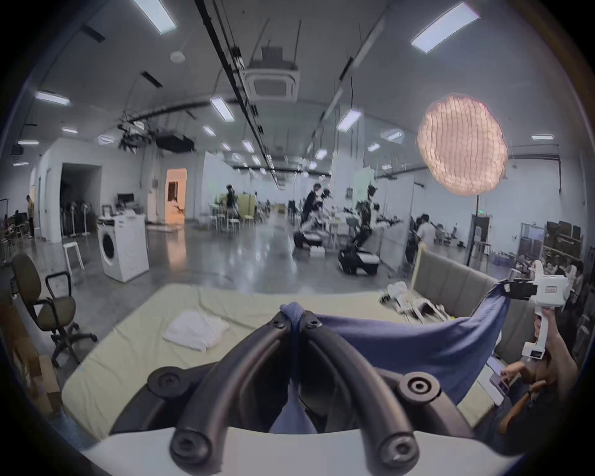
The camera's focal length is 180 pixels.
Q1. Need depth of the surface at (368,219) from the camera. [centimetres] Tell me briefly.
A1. In this image, the depth of the surface at (368,219) is roughly 279.3 centimetres.

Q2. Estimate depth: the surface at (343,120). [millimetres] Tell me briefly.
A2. In this image, the depth of the surface at (343,120) is roughly 3871 millimetres.

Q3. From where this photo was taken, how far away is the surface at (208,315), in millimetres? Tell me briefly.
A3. In camera coordinates, the surface at (208,315) has a depth of 798 millimetres.

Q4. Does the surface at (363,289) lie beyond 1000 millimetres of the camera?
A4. Yes.

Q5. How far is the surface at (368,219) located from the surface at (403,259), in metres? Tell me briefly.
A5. Straight-line distance, the surface at (368,219) to the surface at (403,259): 1.010 metres.

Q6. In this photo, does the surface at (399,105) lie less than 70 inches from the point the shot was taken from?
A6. No.

